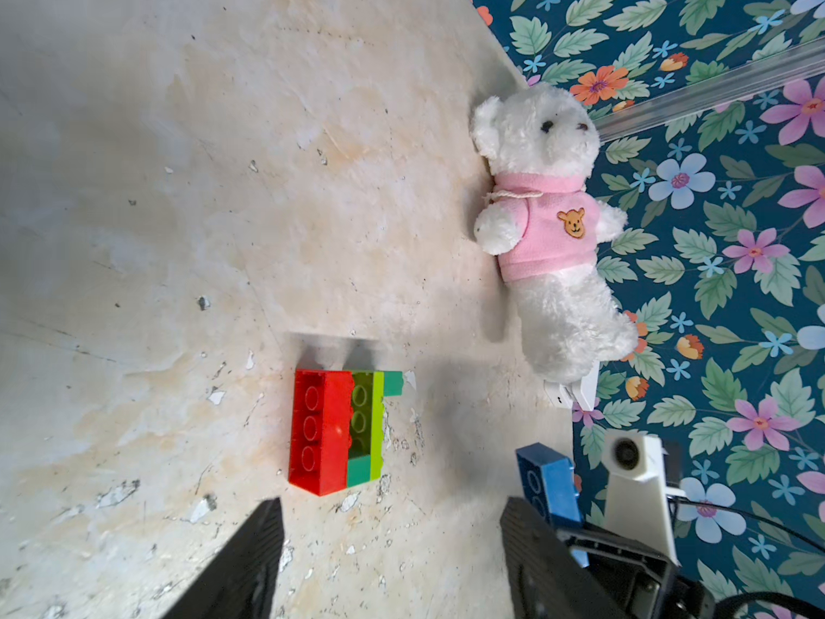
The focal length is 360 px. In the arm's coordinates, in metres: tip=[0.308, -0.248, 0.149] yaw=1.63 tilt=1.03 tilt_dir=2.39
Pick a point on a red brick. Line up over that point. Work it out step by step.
Red brick: at (318, 427)
Where the gripper would land: (191, 448)
Error right in the picture ~ 0.057 m
Error up in the picture ~ 0.006 m
Picture right, in the arm's axes = (cos(yaw), sin(yaw)) = (cos(1.63), sin(1.63)) = (-0.059, 0.998)
Picture up, in the arm's axes = (-sin(yaw), cos(yaw)) = (-0.998, -0.059)
Move = error right * picture right + error up * picture up = 0.057 * (-0.059, 0.998) + 0.006 * (-0.998, -0.059) = (-0.009, 0.057) m
Target = tip + move = (0.308, -0.248) + (-0.009, 0.057) = (0.299, -0.191) m
Distance to move = sqrt((-0.009)**2 + 0.057**2) = 0.058 m
Already lined up (within 0.02 m)? 0.058 >= 0.02, so no
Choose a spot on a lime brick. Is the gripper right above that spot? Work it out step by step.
Lime brick: at (376, 422)
Where the gripper would land: (191, 448)
Error right in the picture ~ 0.099 m
Error up in the picture ~ 0.004 m
Picture right, in the arm's axes = (cos(yaw), sin(yaw)) = (cos(1.63), sin(1.63)) = (-0.059, 0.998)
Picture up, in the arm's axes = (-sin(yaw), cos(yaw)) = (-0.998, -0.059)
Move = error right * picture right + error up * picture up = 0.099 * (-0.059, 0.998) + 0.004 * (-0.998, -0.059) = (-0.010, 0.099) m
Target = tip + move = (0.308, -0.248) + (-0.010, 0.099) = (0.298, -0.149) m
Distance to move = sqrt((-0.010)**2 + 0.099**2) = 0.100 m
Lined up (within 0.02 m)? 0.100 >= 0.02, so no
